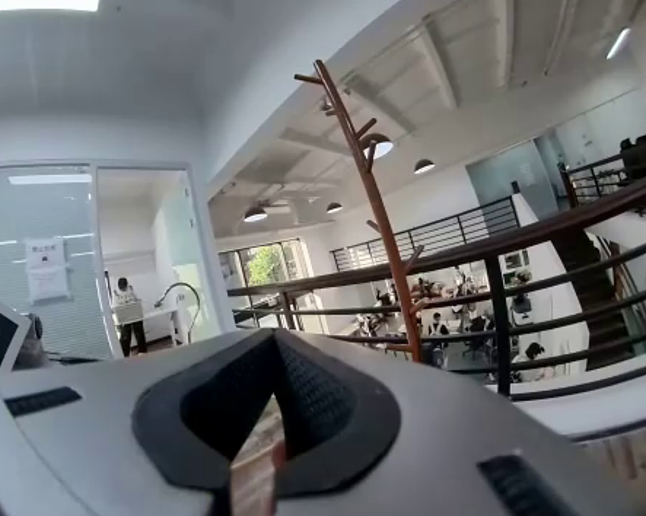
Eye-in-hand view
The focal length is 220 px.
[request] Compare the depth of the surface at (x=277, y=222) and the surface at (x=209, y=158); which is closer to the camera?
[reply] The surface at (x=209, y=158)
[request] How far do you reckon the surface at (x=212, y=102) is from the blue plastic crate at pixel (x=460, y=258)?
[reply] Not in view
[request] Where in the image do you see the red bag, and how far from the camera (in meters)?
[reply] Not in the image
[request] Locate a rack and estimate the distance from the camera (meters).
[reply] (x=374, y=201), 0.59 m
